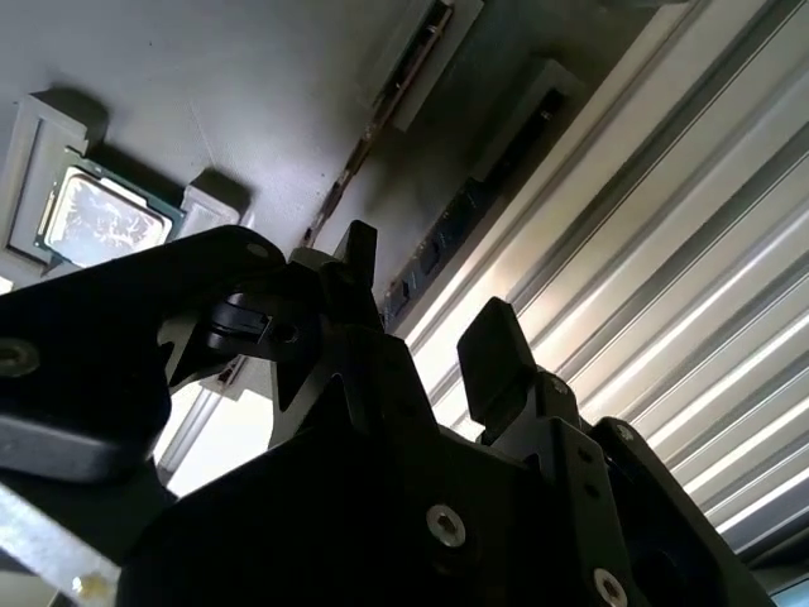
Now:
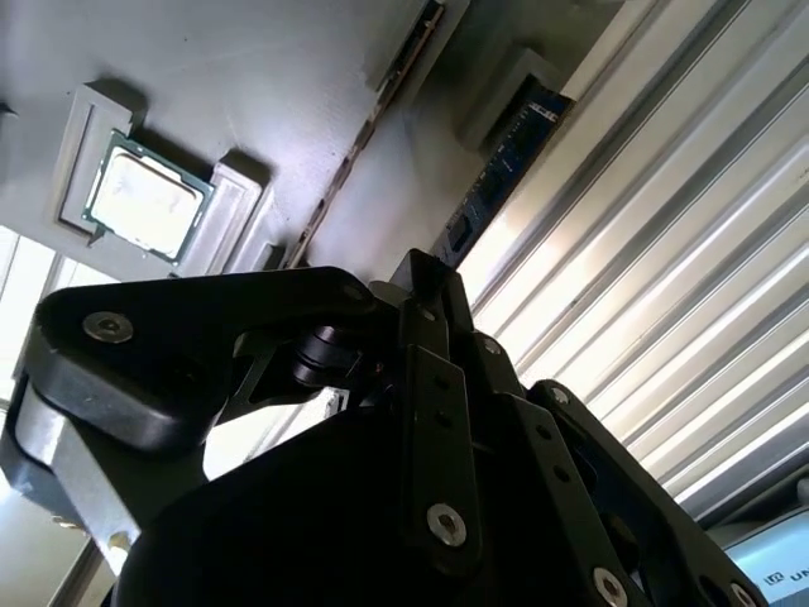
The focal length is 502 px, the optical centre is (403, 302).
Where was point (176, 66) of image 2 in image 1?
[140, 74]
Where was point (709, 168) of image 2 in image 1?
[748, 195]
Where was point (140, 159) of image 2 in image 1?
[99, 181]
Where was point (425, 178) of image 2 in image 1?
[427, 204]
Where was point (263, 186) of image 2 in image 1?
[241, 212]
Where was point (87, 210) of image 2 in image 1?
[40, 237]
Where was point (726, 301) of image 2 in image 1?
[758, 339]
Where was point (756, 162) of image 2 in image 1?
[801, 188]
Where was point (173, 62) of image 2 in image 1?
[136, 70]
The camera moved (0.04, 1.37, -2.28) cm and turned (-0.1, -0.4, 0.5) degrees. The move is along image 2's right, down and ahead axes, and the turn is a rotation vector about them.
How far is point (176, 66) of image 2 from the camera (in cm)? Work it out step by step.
Same point in image 1: (140, 74)
Lens distortion: small
With the camera's turn undone = (140, 74) rotated by (0.1, 0.4, -0.5) degrees = (142, 76)
Disparity in x = 142 − 176 = -34 px
Pixels from centre = 142 − 403 = -261 px
Depth = (focal length × move right − pixels from centre × move ahead) / disparity = (502 × 0.04 − (-261) × (-2.28)) / (-34) = (20.08 − 595.08) / (-34) = -575 / (-34) = 16.9 cm
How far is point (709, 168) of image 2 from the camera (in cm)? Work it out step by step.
Same point in image 1: (748, 195)
Lens distortion: small
With the camera's turn undone = (748, 195) rotated by (0.1, 0.4, -0.5) degrees = (752, 191)
Disparity in x = 752 − 709 = 43 px
Pixels from centre = 752 − 403 = 349 px
Depth = (focal length × move right − pixels from centre × move ahead) / disparity = (502 × 0.04 − 349 × (-2.28)) / 43 = (20.08 − (-795.72)) / 43 = 815.8 / 43 = 19.0 cm
